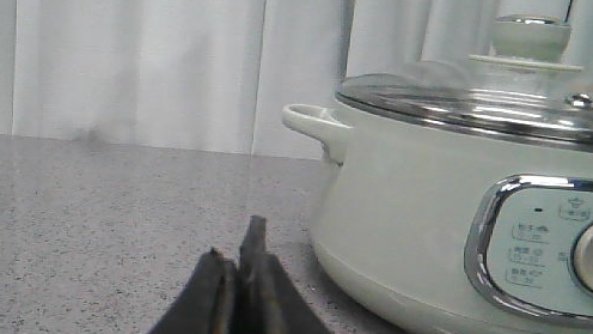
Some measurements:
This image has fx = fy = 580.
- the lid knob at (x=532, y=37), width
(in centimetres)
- Around 2.6 centimetres, I'd say.
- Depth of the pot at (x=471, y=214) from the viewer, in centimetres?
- I'd estimate 30.2 centimetres.
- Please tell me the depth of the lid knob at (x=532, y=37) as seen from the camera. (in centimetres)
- Estimated at 37.0 centimetres.
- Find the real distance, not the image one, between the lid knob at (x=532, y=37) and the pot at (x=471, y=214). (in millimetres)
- About 140 millimetres, straight-line.
